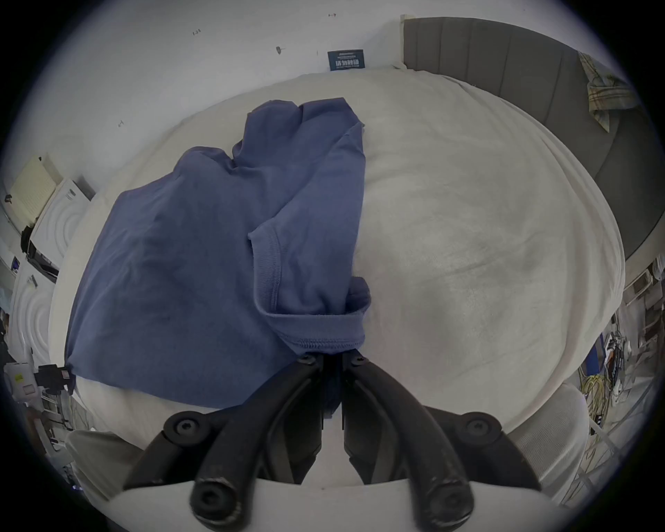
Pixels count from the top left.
Input: delta depth the point at (370, 225) vs the point at (388, 399)?
(A) 47 millimeters
(B) 93 millimeters
Output: (B)
Input: delta depth the point at (380, 113) vs the point at (398, 235)?
(A) 157 millimeters
(B) 103 millimeters
(C) 67 millimeters
Output: (B)
Input: delta depth the point at (195, 200) vs the point at (200, 322)?
(A) 16 millimeters
(B) 61 millimeters
(C) 117 millimeters
(D) 31 millimeters
Output: (D)
